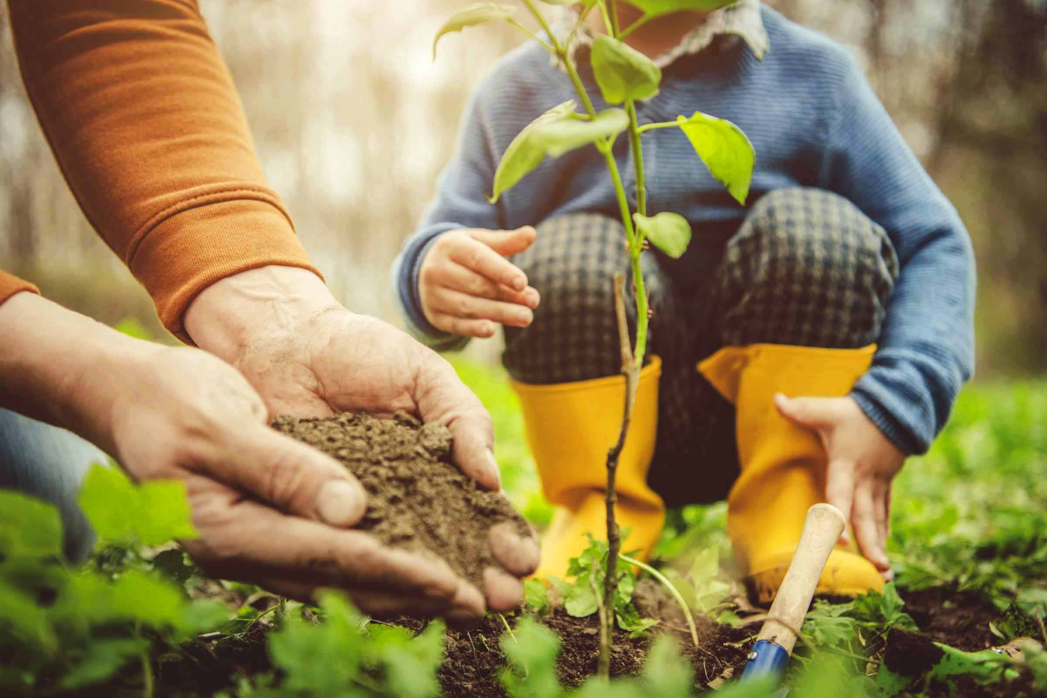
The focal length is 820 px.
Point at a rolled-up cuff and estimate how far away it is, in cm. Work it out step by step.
Pixel: (210, 251)
Edges: (139, 278), (288, 222)
Apparent span = √((288 - 139)² + (278 - 222)²) = 159 px
Actual span ≈ 8.5 cm
Distance from the camera = focal length × actual span / apparent span = 820 × 8.5 / 159 = 43.8 cm
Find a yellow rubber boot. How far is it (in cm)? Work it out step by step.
Pixel: (784, 460)
Edges: (774, 344), (774, 596)
Apparent span = 596 - 344 = 252 px
Actual span ≈ 16.7 cm
Distance from the camera = focal length × actual span / apparent span = 820 × 16.7 / 252 = 54.3 cm
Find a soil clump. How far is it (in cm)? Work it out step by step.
Pixel: (412, 487)
Edges: (276, 418), (498, 564)
Apparent span = √((498 - 276)² + (564 - 418)²) = 266 px
Actual span ≈ 11.6 cm
Distance from the camera = focal length × actual span / apparent span = 820 × 11.6 / 266 = 35.8 cm
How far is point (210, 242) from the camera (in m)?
0.434
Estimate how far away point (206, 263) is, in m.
0.432
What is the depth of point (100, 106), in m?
0.464
